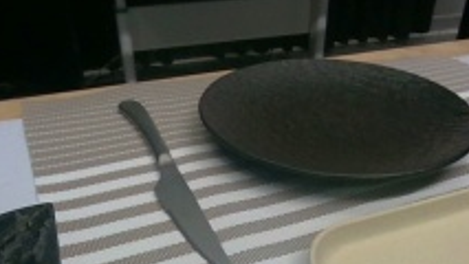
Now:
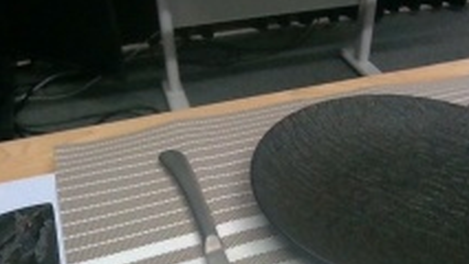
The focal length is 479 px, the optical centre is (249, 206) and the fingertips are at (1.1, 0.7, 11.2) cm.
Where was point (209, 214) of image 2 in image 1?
[163, 142]
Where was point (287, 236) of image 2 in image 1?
[232, 147]
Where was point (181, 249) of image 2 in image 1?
[138, 166]
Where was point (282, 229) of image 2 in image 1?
[228, 141]
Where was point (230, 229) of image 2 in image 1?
[181, 153]
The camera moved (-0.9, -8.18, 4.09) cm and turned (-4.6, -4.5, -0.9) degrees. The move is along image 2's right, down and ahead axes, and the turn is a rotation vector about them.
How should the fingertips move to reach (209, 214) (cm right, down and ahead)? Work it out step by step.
Match in image 1: (163, 142)
Lens distortion: small
Without the rotation = (163, 142) rotated by (4.6, 4.5, 0.9) degrees = (202, 102)
Shift in y = 102 - 214 = -112 px
Pixels from centre = 102 - 206 = -104 px
Depth = (focal length · move down - pixels from centre · move ahead) / shift = (479 · (-8.18) - (-104) · 4.09) / (-112) = (-3918.22 - (-425.36)) / (-112) = -3492.86 / (-112) = 31.2 cm
Right of the camera = (x - centre x) · depth / focal length = (209 - 249) · 31.2 / 479 = -2.6 cm
Down from the camera = (y - centre y) · depth / focal length = (214 - 206) · 31.2 / 479 = 0.5 cm
From the fingertips = (right, down, depth) - fingertips = (-2.6, 0.5, 31.2) - (1.1, 0.7, 11.2) = (-3.7, -0.2, 20.0) cm
Between the fingers? no
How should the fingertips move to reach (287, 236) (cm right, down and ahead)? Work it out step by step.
Match in image 1: (232, 147)
Lens distortion: small
Without the rotation = (232, 147) rotated by (4.6, 4.5, 0.9) degrees = (271, 107)
Shift in y = 107 - 236 = -129 px
Pixels from centre = 107 - 206 = -99 px
Depth = (focal length · move down - pixels from centre · move ahead) / shift = (479 · (-8.18) - (-99) · 4.09) / (-129) = (-3918.22 - (-404.91)) / (-129) = -3513.31 / (-129) = 27.2 cm
Right of the camera = (x - centre x) · depth / focal length = (287 - 249) · 27.2 / 479 = 2.2 cm
Down from the camera = (y - centre y) · depth / focal length = (236 - 206) · 27.2 / 479 = 1.7 cm
From the fingertips = (right, down, depth) - fingertips = (2.2, 1.7, 27.2) - (1.1, 0.7, 11.2) = (1.1, 1.0, 16.0) cm
Between the fingers? no
